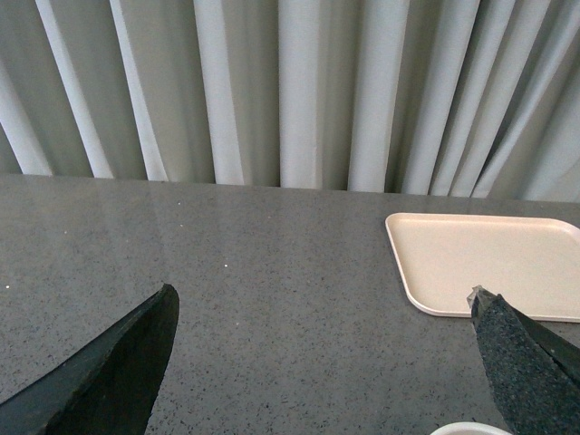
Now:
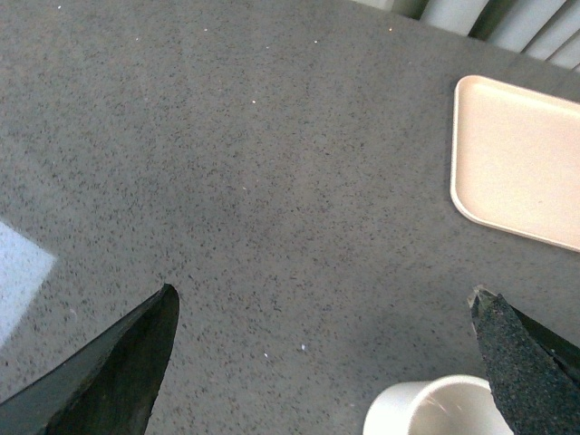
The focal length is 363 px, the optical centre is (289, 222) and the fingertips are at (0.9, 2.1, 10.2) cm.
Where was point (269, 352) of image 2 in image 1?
out of view
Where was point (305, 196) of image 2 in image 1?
[282, 327]
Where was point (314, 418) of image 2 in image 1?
out of view
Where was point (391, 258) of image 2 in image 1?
[374, 363]
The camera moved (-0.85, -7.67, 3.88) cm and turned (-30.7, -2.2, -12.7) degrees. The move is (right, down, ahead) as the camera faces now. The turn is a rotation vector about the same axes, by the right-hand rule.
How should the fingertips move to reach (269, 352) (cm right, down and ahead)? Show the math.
Match in image 1: out of view, so can't triangulate
Estimated depth ≈ 29.0 cm
Right of the camera = (x - centre x) * depth / focal length = (269 - 289) * 29.0 / 363 = -1.6 cm
Down from the camera = (y - centre y) * depth / focal length = (352 - 222) * 29.0 / 363 = 10.4 cm
From the fingertips = (right, down, depth) - fingertips = (-1.6, 10.4, 29.0) - (0.9, 2.1, 10.2) = (-2.5, 8.3, 18.8) cm
Between the fingers? no
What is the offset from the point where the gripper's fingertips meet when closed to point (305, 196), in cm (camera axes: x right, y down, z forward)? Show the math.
Match in image 1: (282, 327)
Lens distortion: small
With the camera's turn undone = (282, 327) rotated by (30.7, 2.2, 12.7) degrees = (295, 127)
Disparity in y = 127 - 196 = -69 px
Pixels from centre = 127 - 222 = -95 px
Depth = (focal length * move down - pixels from centre * move ahead) / disparity = (363 * (-7.67) - (-95) * 3.88) / (-69) = (-2784.21 - (-368.6)) / (-69) = -2415.61 / (-69) = 35.0 cm
Right of the camera = (x - centre x) * depth / focal length = (305 - 289) * 35.0 / 363 = 1.5 cm
Down from the camera = (y - centre y) * depth / focal length = (196 - 222) * 35.0 / 363 = -2.5 cm
From the fingertips = (right, down, depth) - fingertips = (1.5, -2.5, 35.0) - (0.9, 2.1, 10.2) = (0.6, -4.6, 24.8) cm
Between the fingers? no
